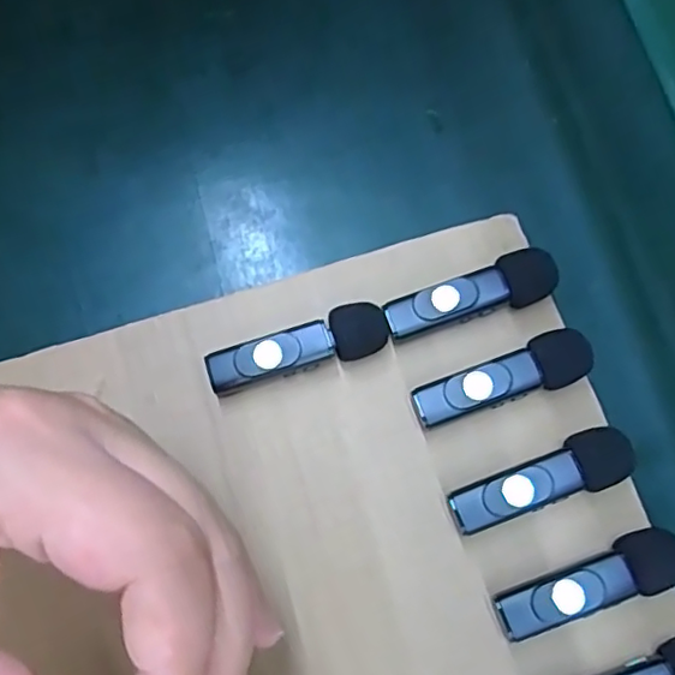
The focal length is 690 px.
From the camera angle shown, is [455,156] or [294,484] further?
[455,156]

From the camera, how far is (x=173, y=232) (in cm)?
27.7

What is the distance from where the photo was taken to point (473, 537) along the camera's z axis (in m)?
0.24

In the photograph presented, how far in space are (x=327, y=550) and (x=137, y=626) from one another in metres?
0.12

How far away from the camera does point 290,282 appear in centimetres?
26.6

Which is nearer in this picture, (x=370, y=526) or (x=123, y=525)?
(x=123, y=525)

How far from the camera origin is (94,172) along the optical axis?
28.6 cm

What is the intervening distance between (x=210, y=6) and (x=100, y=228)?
11.4 centimetres

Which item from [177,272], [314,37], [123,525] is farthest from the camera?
[314,37]

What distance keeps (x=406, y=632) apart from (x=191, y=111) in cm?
22.3

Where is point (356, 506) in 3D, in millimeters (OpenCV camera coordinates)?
(7, 59, 241)

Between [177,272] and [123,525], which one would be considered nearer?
[123,525]

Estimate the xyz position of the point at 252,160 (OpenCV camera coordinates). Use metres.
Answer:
(-0.035, -0.074, 0.288)

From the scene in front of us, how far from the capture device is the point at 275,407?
9.95 inches

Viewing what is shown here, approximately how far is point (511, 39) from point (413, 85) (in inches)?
1.91

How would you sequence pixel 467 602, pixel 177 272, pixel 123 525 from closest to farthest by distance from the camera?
pixel 123 525, pixel 467 602, pixel 177 272

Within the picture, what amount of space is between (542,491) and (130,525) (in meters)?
0.15

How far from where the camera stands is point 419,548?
24.0cm

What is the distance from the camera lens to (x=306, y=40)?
304 millimetres

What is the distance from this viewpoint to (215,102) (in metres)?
0.30

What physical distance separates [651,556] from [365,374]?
0.11 meters

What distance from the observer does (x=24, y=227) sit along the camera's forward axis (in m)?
0.28

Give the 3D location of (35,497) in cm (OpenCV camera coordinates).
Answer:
(-5.7, 3.0, 12.9)
